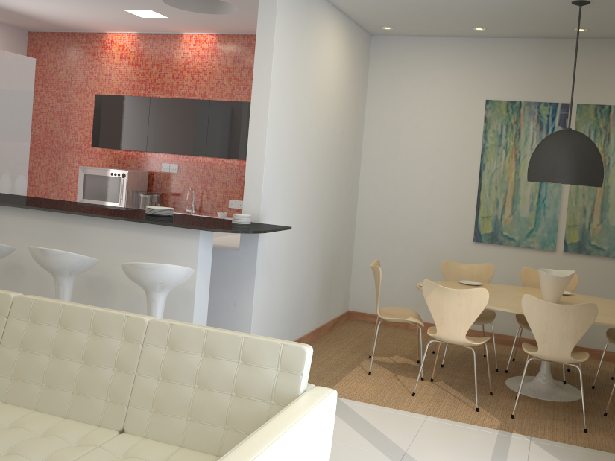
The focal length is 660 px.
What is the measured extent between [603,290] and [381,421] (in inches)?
126

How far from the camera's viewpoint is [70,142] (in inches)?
346

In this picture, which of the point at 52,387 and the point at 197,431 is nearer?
the point at 197,431

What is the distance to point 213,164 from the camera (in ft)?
26.3

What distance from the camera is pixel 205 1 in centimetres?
688

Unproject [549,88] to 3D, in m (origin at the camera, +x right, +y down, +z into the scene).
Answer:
(2.47, -1.45, 6.55)

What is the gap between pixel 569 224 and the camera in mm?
6548

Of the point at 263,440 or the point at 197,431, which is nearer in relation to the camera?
the point at 263,440

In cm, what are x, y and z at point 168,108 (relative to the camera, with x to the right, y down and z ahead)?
(-164, -145, 781)

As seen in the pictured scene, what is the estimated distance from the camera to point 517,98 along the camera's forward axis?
6.67m

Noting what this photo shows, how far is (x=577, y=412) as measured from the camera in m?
4.99

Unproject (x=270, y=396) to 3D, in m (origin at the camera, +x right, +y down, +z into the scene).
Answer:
(-0.15, 0.69, 2.80)

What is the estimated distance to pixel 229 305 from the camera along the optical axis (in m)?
5.23

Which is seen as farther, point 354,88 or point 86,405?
point 354,88

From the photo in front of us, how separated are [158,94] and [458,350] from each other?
476 centimetres

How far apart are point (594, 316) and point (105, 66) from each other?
666 cm

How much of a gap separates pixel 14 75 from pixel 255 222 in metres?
3.06

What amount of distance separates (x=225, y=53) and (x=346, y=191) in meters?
2.41

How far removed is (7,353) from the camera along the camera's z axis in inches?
129

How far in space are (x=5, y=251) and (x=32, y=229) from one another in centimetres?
38

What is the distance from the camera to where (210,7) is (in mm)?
6887

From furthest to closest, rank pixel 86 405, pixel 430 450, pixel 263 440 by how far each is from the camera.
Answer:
pixel 430 450 → pixel 86 405 → pixel 263 440

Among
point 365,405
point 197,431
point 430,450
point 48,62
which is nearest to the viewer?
point 197,431
